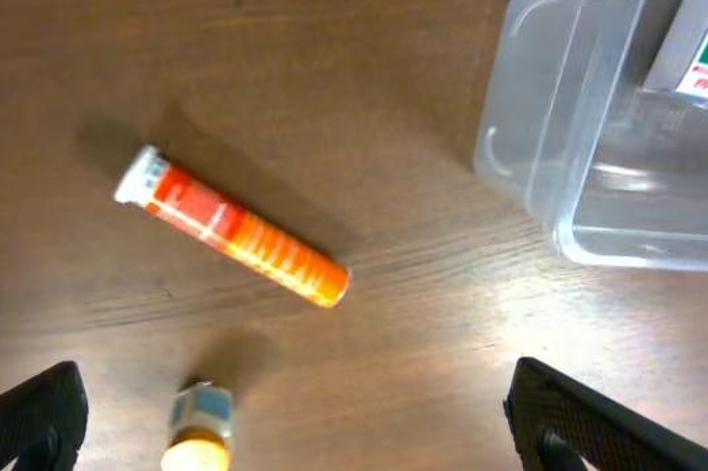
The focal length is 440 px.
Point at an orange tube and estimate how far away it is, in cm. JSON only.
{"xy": [157, 186], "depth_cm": 22.9}
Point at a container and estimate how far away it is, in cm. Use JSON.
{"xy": [607, 153], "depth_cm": 27.4}
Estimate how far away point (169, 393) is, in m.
0.31
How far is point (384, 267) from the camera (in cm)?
29.1
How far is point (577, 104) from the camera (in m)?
0.17
